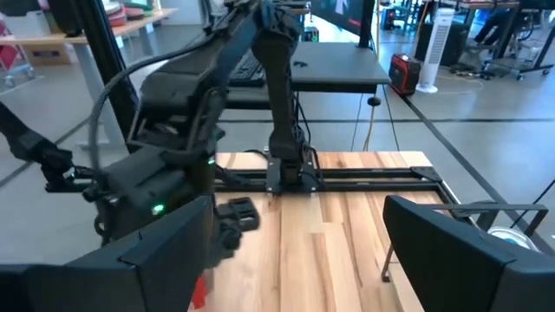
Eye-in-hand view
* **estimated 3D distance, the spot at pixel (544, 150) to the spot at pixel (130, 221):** 10 feet
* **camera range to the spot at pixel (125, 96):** 2 feet
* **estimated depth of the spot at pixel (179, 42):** 14 feet
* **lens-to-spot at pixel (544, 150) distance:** 8 feet
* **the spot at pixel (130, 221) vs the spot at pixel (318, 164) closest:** the spot at pixel (130, 221)
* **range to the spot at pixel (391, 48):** 14 feet
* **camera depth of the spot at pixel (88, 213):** 6 feet
